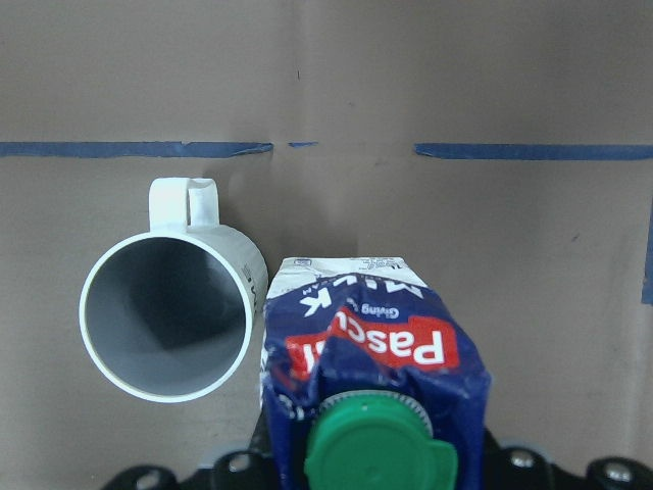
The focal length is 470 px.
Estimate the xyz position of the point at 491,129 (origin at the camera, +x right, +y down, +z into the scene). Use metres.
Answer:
(0.105, -0.076, 0.306)

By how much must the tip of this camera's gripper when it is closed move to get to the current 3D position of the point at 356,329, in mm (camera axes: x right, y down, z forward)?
(-4, -33, -20)

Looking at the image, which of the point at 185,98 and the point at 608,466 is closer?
the point at 608,466

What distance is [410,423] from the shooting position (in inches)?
4.47

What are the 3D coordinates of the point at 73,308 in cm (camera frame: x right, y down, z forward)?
(-17.2, 4.2, 32.1)

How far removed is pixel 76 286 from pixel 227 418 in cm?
13.7

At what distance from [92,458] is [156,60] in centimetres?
27.7

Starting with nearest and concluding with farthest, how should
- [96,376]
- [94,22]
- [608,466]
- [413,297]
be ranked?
[608,466] < [413,297] < [94,22] < [96,376]

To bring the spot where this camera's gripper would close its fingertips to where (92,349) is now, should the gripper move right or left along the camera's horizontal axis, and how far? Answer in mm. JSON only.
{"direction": "left", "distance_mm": 123}

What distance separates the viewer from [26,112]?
0.301m

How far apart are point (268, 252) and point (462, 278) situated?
0.430 ft

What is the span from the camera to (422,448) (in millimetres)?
114

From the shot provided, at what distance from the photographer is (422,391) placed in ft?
0.406

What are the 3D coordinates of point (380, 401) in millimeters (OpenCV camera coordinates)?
(13, 38, 116)

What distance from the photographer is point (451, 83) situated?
301mm

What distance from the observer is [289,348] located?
138mm

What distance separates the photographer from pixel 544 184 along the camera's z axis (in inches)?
12.23

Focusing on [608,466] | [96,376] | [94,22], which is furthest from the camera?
[96,376]

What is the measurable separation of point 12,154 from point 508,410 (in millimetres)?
375

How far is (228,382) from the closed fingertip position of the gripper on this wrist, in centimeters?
19.0

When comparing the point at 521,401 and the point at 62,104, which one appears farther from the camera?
the point at 521,401

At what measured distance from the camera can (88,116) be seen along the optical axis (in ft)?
0.992

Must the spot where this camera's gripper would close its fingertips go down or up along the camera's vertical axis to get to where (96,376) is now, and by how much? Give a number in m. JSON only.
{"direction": "down", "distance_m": 0.032}

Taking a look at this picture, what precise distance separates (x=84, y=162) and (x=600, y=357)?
0.371 meters

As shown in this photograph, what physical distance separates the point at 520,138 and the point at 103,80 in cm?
26.9

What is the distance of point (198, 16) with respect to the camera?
0.294 meters
